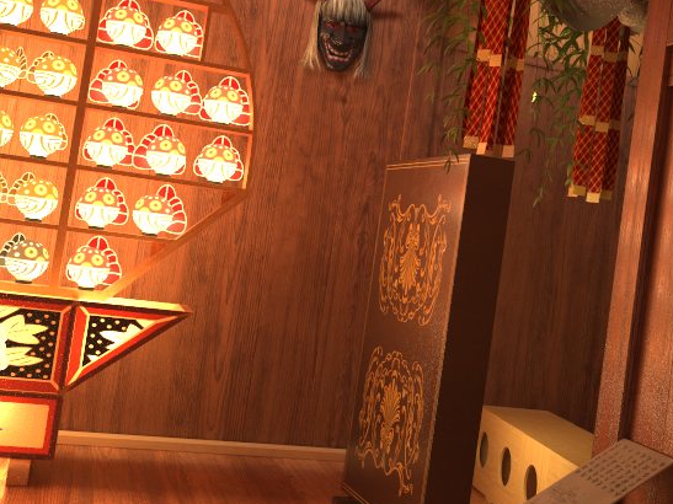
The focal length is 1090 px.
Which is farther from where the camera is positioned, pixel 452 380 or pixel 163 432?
pixel 163 432

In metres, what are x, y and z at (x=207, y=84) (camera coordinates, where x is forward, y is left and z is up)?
(4.73, 0.54, 0.71)

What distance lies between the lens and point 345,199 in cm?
486

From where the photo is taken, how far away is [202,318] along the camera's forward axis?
4.76m

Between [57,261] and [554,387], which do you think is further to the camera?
[554,387]

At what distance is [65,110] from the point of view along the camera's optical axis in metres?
4.62

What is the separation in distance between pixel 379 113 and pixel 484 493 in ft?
5.63

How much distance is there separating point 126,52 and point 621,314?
2.23 metres

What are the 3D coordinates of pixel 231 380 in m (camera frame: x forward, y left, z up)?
(4.79, 0.43, -0.54)

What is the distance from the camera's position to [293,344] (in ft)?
15.9

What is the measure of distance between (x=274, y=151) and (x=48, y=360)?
138cm

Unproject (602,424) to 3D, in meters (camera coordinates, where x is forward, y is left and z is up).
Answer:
(2.61, -0.65, -0.42)

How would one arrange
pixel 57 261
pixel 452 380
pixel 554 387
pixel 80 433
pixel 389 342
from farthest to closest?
pixel 554 387
pixel 80 433
pixel 57 261
pixel 389 342
pixel 452 380

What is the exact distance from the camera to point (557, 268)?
5077mm

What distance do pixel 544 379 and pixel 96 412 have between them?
1974 millimetres

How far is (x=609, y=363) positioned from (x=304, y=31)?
2.64 meters

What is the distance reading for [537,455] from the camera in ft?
12.4

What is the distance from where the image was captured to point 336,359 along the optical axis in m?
4.88

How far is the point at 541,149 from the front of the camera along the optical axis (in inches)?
198

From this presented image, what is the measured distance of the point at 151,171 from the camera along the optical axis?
4694mm

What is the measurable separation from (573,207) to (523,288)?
462 millimetres

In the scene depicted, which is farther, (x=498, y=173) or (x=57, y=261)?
(x=57, y=261)

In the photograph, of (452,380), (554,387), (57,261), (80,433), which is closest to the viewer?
(452,380)
